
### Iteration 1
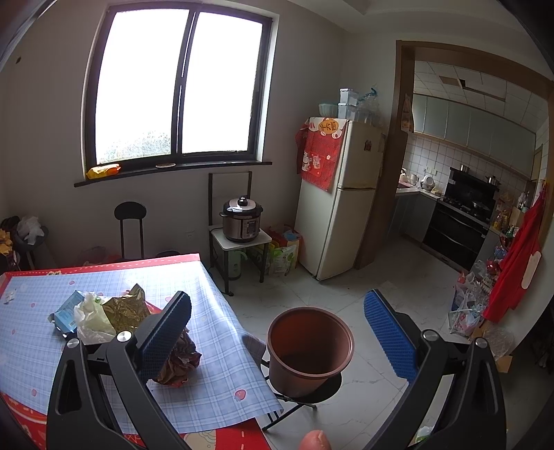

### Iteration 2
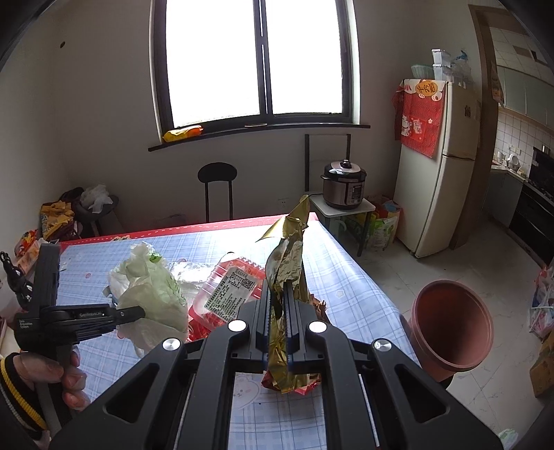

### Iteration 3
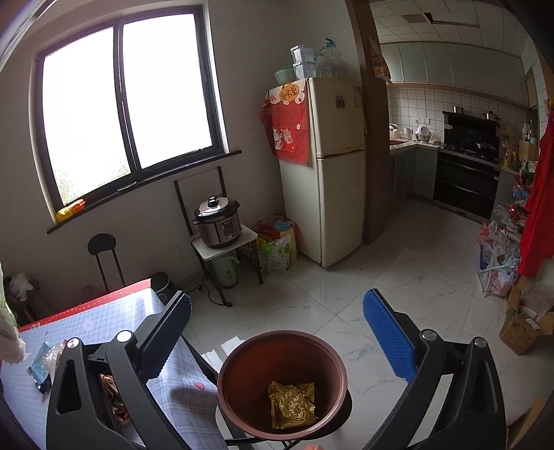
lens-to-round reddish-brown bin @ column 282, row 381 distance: 1.5 ft
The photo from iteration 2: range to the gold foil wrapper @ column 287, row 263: 0.4 ft
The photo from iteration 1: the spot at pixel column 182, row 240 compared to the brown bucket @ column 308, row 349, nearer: the brown bucket @ column 308, row 349
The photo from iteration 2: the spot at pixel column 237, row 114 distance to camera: 4.3 ft
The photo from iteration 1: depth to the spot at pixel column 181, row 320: 0.3 ft
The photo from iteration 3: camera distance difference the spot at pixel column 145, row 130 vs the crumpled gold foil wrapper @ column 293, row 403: 2.5 ft
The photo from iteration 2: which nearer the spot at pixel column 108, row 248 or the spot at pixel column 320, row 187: the spot at pixel column 108, row 248
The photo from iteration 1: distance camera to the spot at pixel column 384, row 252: 8.1 ft
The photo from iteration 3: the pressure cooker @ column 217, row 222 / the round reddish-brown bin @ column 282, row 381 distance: 3.0 ft
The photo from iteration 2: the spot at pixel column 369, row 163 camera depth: 5.1 ft
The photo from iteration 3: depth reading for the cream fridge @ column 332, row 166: 4.2 ft
